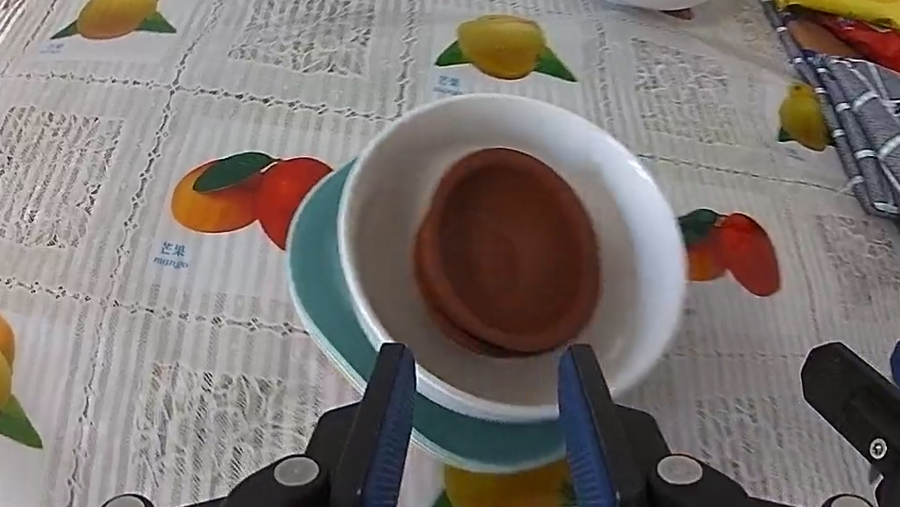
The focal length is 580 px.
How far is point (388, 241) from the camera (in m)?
0.190
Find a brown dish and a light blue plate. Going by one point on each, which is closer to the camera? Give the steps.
Brown dish: at (508, 254), depth ≈ 20.8 cm
Light blue plate: at (466, 442), depth ≈ 18.6 cm
Comparison: 18.6 < 20.8
Closer to the camera: light blue plate
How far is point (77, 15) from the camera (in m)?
0.287
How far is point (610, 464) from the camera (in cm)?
8.0
